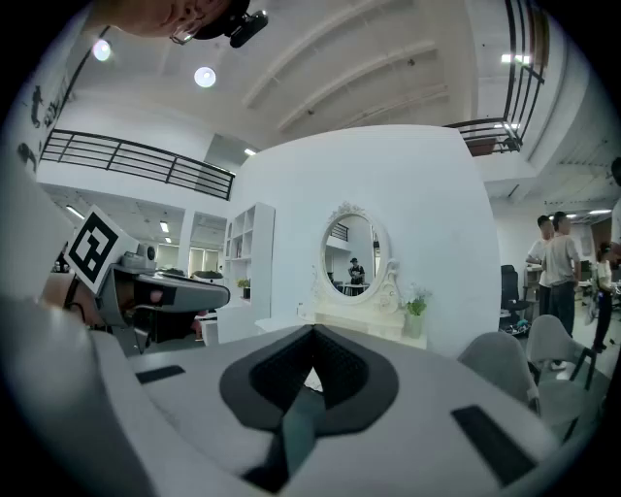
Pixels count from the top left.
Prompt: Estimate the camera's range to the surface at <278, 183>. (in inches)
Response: 70 in.

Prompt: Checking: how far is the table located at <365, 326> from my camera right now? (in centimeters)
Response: 77 cm.

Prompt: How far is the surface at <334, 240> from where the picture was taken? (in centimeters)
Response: 114 cm.

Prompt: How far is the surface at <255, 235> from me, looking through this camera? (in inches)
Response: 61 in.

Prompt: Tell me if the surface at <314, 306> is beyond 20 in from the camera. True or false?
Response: True.

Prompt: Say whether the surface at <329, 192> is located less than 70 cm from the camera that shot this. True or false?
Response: False.

